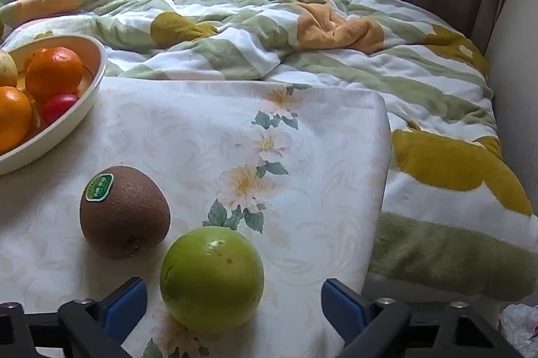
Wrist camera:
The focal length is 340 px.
<question>If the green fruit located at (213,275) and the red tomato located at (57,105) were packed into a tray keeping their left-to-right order from the photo, which end would the red tomato located at (57,105) go in, left or right?</question>
<answer>left</answer>
<question>Does the red tomato located at (57,105) fail to be farther from the lens than the green fruit located at (213,275)?</question>
<answer>no</answer>
<question>Using column numbers that increase to the right, is the column of the green fruit located at (213,275) the smaller number compared with the red tomato located at (57,105)?</question>
<answer>no</answer>
<question>With one ping from a sonar on the camera, would it pick up the echo off the green fruit located at (213,275) before the one off the red tomato located at (57,105)?</question>
<answer>yes</answer>
<question>Suppose the right side of the image were blacked out. Would the part of the bowl located at (90,50) be hidden?</question>
<answer>no</answer>
<question>Ranking the objects by how close they appear to the image's bottom edge, closest first, does the red tomato located at (57,105) rank above the green fruit located at (213,275)?</question>
<answer>no</answer>
